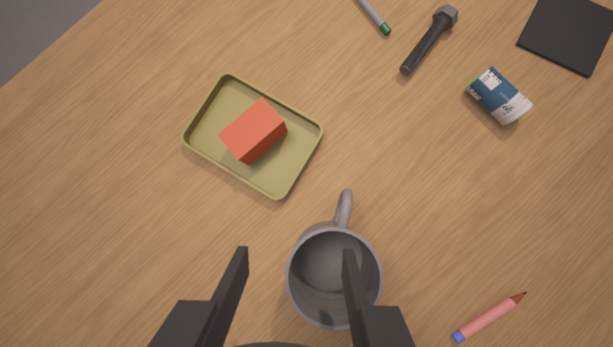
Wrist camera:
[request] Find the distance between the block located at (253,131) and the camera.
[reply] 27.4cm
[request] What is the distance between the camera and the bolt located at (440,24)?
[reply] 30.6cm
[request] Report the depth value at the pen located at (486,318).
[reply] 27.4cm
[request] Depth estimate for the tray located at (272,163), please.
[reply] 31.0cm
